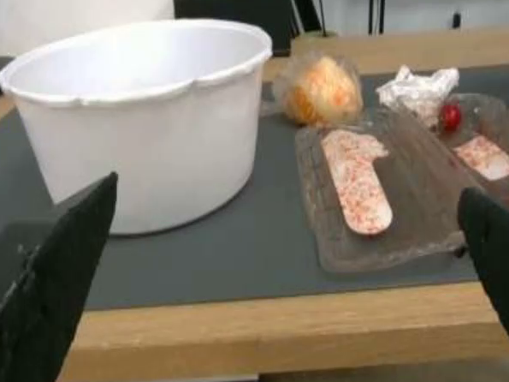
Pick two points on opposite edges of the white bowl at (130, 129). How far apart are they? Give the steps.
True span ≈ 17.5 cm
Edges: (34, 152), (259, 100)
Span in the image = √((259 − 34)² + (152 − 100)²) = 231 px
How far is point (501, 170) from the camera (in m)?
0.338
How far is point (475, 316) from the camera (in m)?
0.244
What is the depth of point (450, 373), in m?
1.204
